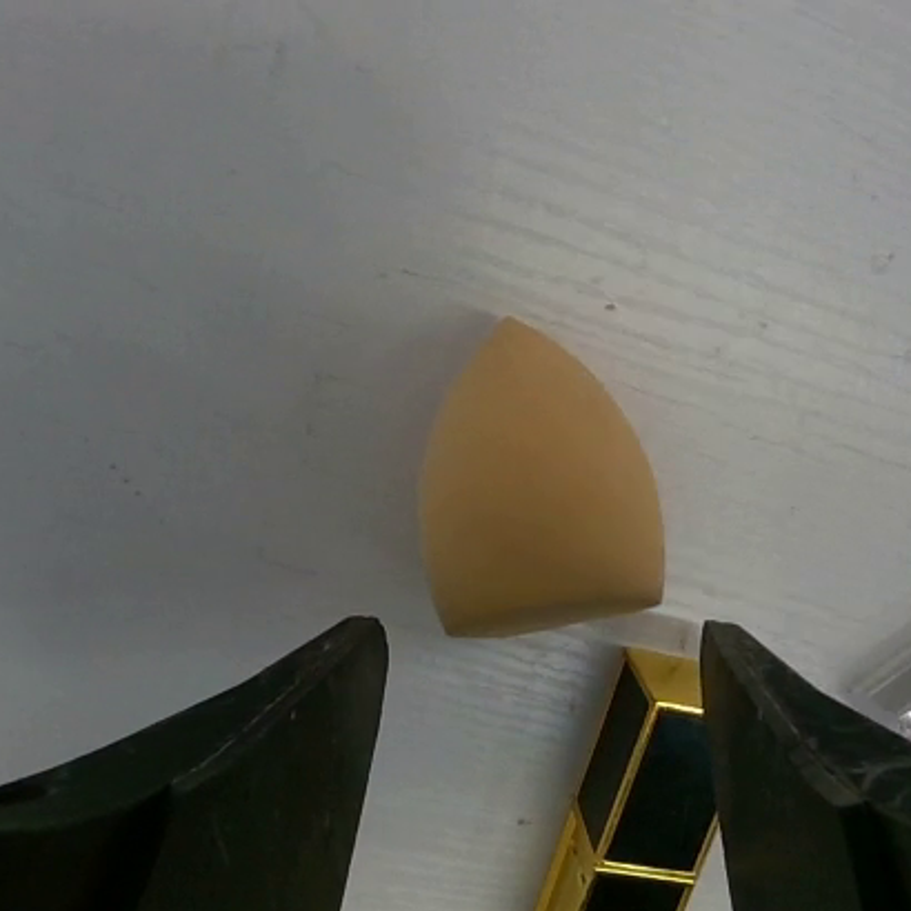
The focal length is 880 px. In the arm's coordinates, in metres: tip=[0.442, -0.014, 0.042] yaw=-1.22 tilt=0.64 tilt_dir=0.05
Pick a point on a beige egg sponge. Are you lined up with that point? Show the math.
Beige egg sponge: at (538, 505)
Going straight down, the gripper lands at: (538, 638)
Error right in the image: about -0.001 m
Error up in the image: about 0.025 m
Image right, in the arm's axes = (cos(yaw), sin(yaw)) = (cos(-1.22), sin(-1.22)) = (0.344, -0.939)
Image up, in the arm's axes = (-sin(yaw), cos(yaw)) = (0.939, 0.344)
Move = error right * image right + error up * image up = -0.001 * (0.344, -0.939) + 0.025 * (0.939, 0.344) = (0.023, 0.010) m
Target = tip + move = (0.442, -0.014) + (0.023, 0.010) = (0.465, -0.004) m
Length of the move = sqrt(0.023^2 + 0.010^2) = 0.025 m
Lined up (within 0.02 m)? 0.025 >= 0.02, so no
